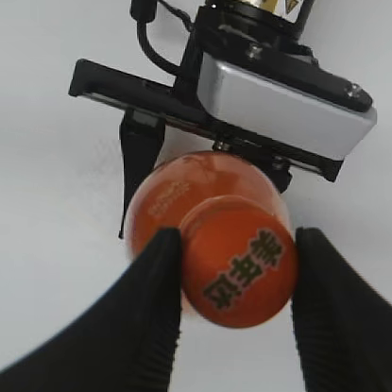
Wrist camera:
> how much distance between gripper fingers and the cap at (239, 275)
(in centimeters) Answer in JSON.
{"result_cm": 1.5}
